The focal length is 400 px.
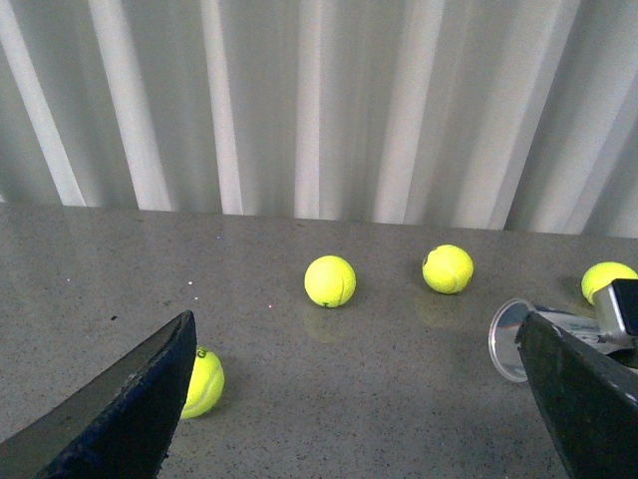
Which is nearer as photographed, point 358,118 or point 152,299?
point 152,299

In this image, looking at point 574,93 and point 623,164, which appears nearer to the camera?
point 574,93

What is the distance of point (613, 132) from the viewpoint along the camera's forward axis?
2.072ft

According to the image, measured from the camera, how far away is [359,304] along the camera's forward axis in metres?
0.541

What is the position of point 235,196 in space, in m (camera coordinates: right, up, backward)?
(-0.150, 0.089, -0.721)

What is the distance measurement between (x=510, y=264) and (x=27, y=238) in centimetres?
78.9

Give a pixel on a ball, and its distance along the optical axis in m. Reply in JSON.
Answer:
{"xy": [201, 381], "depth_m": 0.364}

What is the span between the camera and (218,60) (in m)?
0.588

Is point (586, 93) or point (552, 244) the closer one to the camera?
point (586, 93)

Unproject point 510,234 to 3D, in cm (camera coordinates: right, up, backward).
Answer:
(36.1, 2.1, -74.3)

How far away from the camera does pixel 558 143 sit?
670mm

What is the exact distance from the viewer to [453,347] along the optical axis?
19.00 inches

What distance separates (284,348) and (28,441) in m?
0.417

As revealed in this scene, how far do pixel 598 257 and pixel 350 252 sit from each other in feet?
1.431

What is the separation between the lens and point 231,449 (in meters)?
0.358

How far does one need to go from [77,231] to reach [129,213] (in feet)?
0.306

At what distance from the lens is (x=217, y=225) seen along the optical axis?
2.321 ft

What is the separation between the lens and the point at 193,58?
2.009ft
